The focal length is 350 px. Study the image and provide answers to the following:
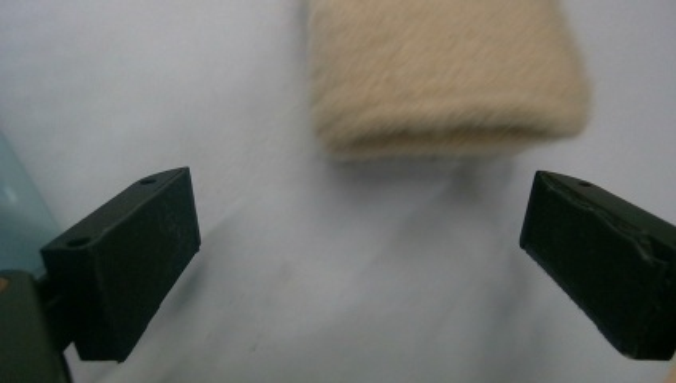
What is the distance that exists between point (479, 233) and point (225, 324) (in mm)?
84

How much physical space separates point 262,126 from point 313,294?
2.47 inches

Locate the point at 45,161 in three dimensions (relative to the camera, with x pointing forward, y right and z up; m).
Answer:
(0.115, -0.097, 0.010)

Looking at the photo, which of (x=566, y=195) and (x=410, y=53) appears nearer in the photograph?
(x=566, y=195)

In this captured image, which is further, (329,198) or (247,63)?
(247,63)

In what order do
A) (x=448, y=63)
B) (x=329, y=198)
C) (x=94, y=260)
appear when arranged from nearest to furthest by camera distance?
(x=94, y=260), (x=448, y=63), (x=329, y=198)

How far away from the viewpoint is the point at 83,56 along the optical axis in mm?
135

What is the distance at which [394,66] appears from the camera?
90 mm

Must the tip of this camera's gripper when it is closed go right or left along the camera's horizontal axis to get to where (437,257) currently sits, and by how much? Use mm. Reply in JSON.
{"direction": "right", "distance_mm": 22}

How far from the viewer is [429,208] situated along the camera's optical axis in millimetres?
117

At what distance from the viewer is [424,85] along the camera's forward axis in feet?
0.287

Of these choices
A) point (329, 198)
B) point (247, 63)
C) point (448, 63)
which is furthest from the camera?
point (247, 63)

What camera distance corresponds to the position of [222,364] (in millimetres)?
93

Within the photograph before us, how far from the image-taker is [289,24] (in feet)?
0.488

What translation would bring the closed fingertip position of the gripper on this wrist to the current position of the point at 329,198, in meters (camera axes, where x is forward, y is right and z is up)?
(0.004, -0.013, 0.004)

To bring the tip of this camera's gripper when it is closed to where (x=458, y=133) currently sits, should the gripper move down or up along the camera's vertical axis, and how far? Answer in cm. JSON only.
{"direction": "up", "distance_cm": 2.2}

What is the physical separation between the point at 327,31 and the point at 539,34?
2.31 inches

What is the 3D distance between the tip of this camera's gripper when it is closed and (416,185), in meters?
0.021

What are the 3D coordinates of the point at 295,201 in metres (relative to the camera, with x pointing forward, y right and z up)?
(0.115, -0.013, -0.004)

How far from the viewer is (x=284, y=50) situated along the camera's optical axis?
0.469ft

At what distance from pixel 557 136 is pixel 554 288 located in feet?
0.161

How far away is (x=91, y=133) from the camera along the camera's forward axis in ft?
0.395

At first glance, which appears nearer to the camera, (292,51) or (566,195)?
(566,195)

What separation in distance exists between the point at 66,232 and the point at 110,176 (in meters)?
0.064

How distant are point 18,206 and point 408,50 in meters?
0.111

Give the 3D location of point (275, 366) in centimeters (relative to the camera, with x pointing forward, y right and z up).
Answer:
(9.4, -1.7, -4.8)

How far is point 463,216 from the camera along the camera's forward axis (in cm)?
11.7
